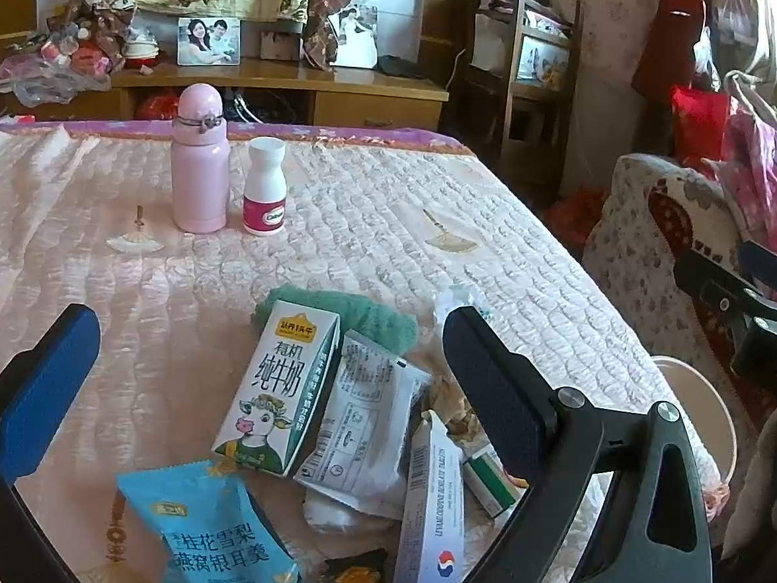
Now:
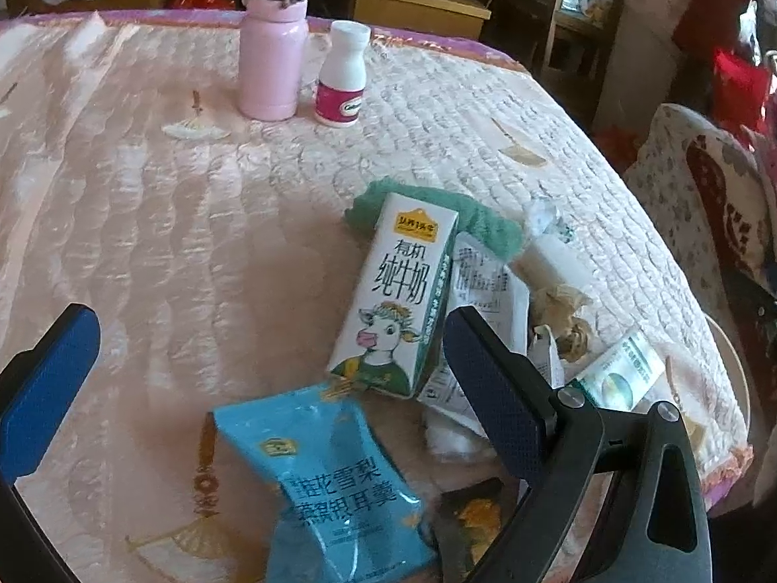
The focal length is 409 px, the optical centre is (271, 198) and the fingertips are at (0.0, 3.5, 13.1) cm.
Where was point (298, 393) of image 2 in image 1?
[186, 467]
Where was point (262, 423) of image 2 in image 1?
[155, 489]
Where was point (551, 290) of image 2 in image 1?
[446, 376]
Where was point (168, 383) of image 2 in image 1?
[91, 456]
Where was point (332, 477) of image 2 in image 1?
[215, 537]
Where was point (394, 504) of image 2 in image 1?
[267, 563]
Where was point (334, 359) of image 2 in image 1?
[217, 441]
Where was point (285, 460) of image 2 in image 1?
[172, 519]
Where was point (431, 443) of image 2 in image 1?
[307, 515]
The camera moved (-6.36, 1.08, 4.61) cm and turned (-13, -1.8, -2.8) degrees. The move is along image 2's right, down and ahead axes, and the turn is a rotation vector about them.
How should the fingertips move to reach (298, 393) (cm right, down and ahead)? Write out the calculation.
In image 1: (186, 467)
Lens distortion: too large to triangulate
Depth ≈ 18.8 cm
Right of the camera ≈ 1.3 cm
Down from the camera ≈ 9.7 cm
Offset = (right, down, depth) - fingertips = (1.3, 9.7, 18.8) - (0.0, 3.5, 13.1) = (1.3, 6.2, 5.7) cm
Would the fingertips close on that exact spot? no
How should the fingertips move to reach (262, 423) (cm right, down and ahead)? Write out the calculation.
In image 1: (155, 489)
Lens distortion: too large to triangulate
Depth ≈ 17.5 cm
Right of the camera ≈ -0.5 cm
Down from the camera ≈ 10.8 cm
Offset = (right, down, depth) - fingertips = (-0.5, 10.8, 17.5) - (0.0, 3.5, 13.1) = (-0.5, 7.3, 4.4) cm
Would the fingertips close on that exact spot? no
